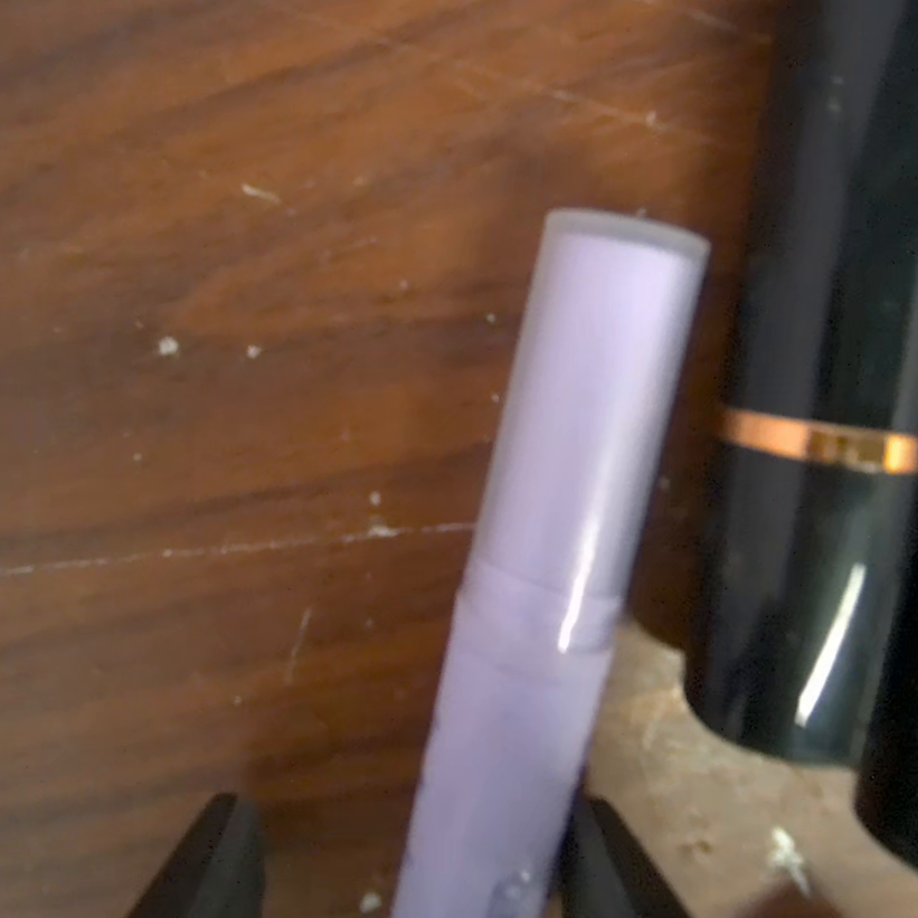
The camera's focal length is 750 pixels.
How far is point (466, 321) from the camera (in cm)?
8.9
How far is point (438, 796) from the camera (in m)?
0.08
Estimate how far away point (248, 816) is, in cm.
8.8
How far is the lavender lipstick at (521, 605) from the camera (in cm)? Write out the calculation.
Physical size: about 1.7 cm
Opposite edges: (458, 590), (615, 628)
Apparent size = sqrt((615 - 458)^2 + (628 - 590)^2) = 162 px
Distance = focal length * physical size / apparent size = 750 * 1.7 / 162 = 7.9 cm
